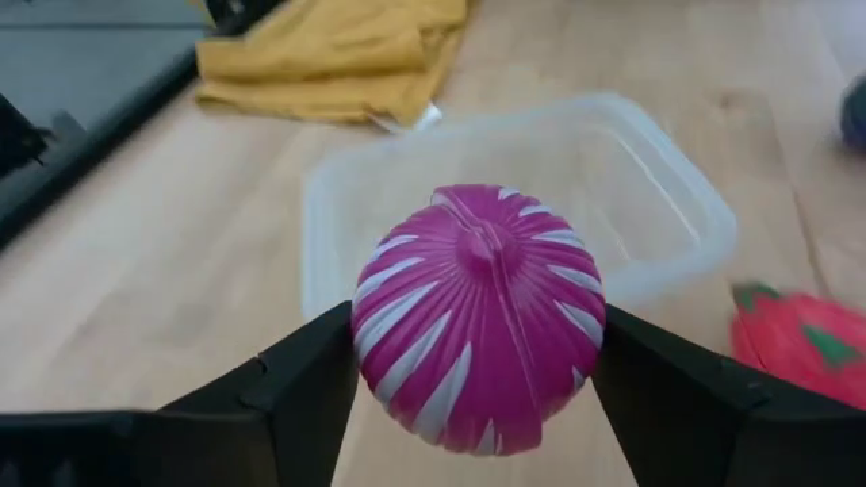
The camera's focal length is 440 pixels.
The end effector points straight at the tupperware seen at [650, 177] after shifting 5 in right and 0 in up.
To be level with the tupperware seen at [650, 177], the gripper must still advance 7 in.
